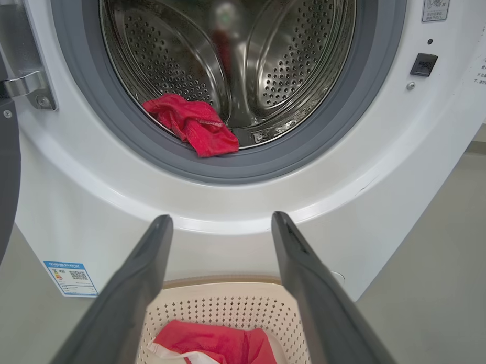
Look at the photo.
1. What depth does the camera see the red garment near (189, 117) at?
35.6 cm.
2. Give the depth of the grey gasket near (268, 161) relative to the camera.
31.3 cm.
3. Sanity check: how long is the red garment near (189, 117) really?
12.5 cm.
